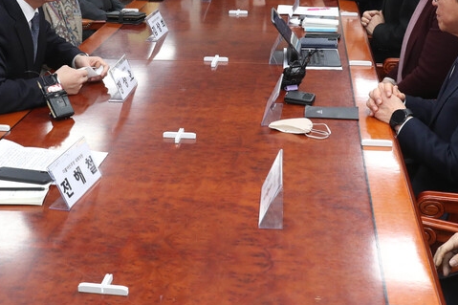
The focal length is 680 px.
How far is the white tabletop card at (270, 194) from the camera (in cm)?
154.1
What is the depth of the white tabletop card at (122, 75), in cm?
237.5
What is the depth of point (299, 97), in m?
2.283
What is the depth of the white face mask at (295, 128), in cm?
205.7
